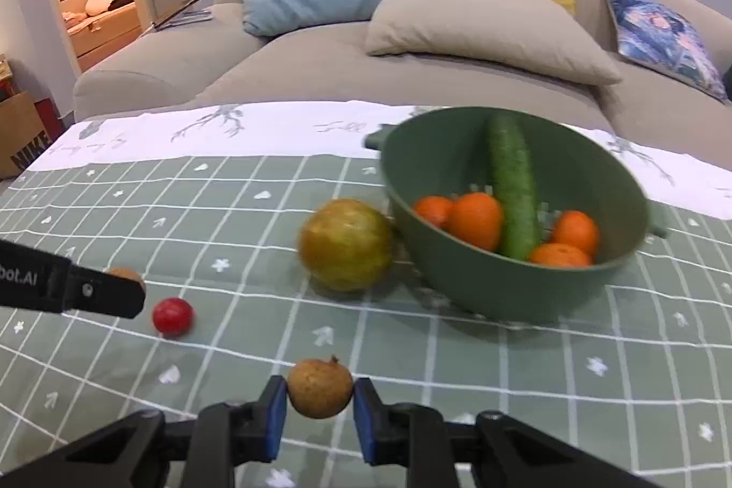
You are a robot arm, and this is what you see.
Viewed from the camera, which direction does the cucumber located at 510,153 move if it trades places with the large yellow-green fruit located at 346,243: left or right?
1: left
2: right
1
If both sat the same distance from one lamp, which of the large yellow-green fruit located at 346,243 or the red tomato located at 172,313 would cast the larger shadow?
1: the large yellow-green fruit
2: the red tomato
1
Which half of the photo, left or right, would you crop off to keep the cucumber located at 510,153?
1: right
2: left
2
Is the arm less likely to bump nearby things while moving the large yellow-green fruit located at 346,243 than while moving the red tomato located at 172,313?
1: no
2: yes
1
